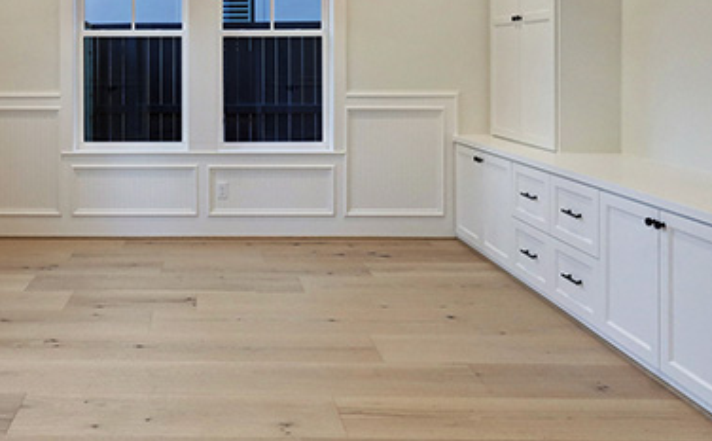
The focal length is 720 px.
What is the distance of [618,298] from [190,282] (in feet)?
6.61

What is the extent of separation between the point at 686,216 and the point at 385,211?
244 cm

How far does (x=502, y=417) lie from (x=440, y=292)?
138 cm

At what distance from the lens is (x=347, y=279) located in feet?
13.8

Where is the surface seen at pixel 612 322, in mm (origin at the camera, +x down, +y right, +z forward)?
(385, 1001, 3422)

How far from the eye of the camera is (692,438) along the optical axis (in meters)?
2.73

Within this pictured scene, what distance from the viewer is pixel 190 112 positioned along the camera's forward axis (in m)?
4.77

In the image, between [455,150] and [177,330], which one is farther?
[455,150]

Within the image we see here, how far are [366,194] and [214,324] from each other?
1.99 m

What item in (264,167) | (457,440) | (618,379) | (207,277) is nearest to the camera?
(457,440)

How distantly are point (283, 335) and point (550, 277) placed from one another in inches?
56.4

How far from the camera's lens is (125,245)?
4628mm

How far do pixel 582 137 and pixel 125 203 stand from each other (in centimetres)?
283

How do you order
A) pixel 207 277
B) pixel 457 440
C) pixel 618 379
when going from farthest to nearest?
pixel 207 277, pixel 618 379, pixel 457 440

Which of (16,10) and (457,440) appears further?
(16,10)

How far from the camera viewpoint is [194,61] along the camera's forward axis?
15.5 feet

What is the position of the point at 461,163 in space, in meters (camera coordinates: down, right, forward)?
(-0.40, 0.64, 5.07)

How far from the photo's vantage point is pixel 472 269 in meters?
4.54

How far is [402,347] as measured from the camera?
3263 mm

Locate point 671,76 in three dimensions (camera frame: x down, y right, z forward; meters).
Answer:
(-0.74, 1.48, 3.89)

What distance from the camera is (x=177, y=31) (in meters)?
4.72

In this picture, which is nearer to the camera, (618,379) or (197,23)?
(618,379)

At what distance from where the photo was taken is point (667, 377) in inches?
122
